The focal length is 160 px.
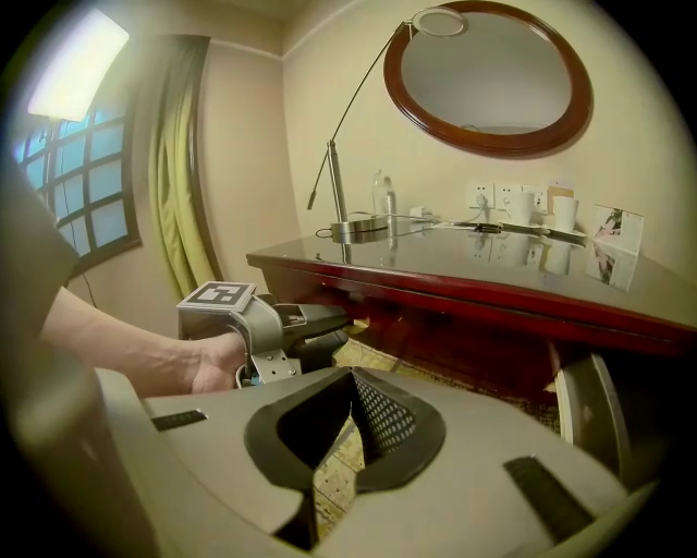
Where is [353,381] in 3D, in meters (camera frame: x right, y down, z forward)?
(0.004, 0.066, 0.101)

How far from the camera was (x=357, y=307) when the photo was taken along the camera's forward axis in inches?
7.86

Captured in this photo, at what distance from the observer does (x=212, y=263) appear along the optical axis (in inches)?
27.89

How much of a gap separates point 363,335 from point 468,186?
0.617 m

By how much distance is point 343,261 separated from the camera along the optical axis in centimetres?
19.0

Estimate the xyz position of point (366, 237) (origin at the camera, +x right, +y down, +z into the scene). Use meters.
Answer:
(0.041, -0.100, 0.349)

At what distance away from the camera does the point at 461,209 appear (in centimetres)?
49.7

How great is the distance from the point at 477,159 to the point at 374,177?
41.7 cm

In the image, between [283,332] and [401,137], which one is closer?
[283,332]

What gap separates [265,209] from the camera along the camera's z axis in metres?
0.900

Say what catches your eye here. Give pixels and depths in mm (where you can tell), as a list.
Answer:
- green curtain (180, 184)
- thin-armed lamp (353, 227): 439 mm
- paned window (76, 207)
- oval wood-framed mirror (496, 75)

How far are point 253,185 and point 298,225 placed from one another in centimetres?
39.6

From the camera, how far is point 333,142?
0.396m

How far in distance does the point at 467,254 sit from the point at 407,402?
17.3cm

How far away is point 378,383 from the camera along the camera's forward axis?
0.087 m

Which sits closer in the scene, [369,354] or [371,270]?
[371,270]

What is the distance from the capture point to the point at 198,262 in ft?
2.156
